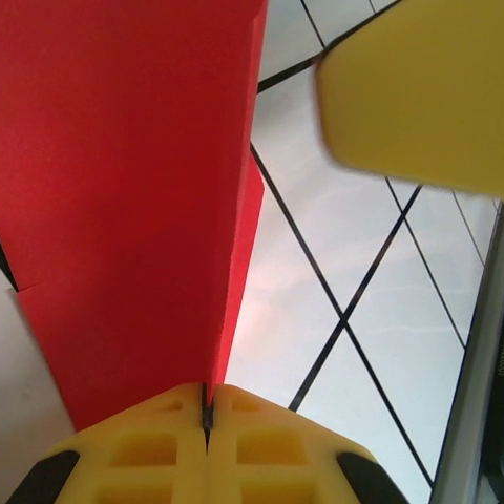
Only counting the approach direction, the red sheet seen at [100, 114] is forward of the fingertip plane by 4.2 centimeters.
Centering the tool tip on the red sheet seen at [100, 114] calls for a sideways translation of 2.8 centimeters left.
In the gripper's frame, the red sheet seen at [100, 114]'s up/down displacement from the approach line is 5.7 centimeters up.
